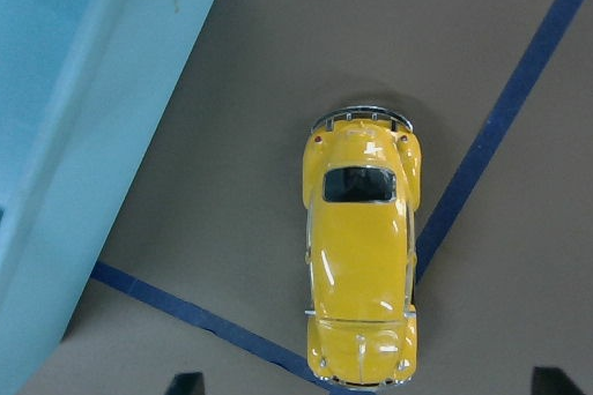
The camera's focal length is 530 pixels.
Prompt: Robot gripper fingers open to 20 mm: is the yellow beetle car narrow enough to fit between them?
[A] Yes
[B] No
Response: [B] No

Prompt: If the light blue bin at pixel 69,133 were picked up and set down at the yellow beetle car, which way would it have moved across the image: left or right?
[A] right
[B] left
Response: [A] right

